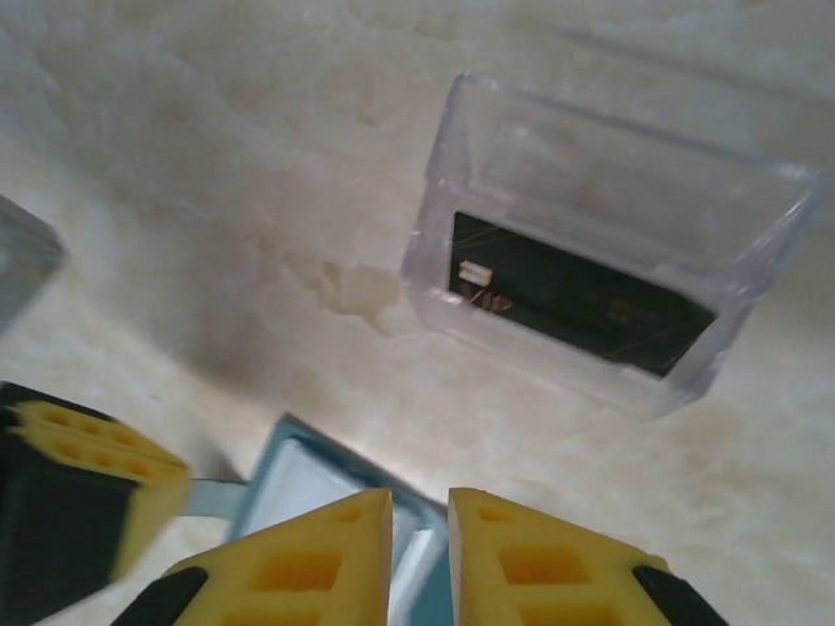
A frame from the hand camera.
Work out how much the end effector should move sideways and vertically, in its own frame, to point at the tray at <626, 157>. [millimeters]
Move 81 millimeters right and 43 millimeters up.
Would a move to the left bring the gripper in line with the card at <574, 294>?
no
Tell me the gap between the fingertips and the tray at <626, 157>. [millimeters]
I'd put it at 164 millimeters.
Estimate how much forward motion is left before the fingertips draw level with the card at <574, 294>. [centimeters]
8.8 centimeters forward.
